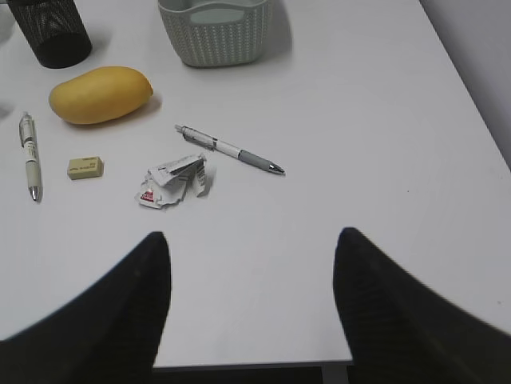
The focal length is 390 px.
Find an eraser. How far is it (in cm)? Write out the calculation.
Pixel: (88, 167)
Endpoints: (84, 157), (86, 177)
Span in pixels = √((86 − 84)² + (177 − 157)²) = 20 px
Physical span ≈ 2.3 cm
Distance from the camera = focal length × physical span / span in pixels = 390 × 2.3 / 20 = 44.8 cm
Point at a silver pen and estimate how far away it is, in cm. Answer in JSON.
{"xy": [194, 136], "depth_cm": 45.4}
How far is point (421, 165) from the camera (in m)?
0.423
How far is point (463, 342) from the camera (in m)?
0.065
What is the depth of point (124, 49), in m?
0.576
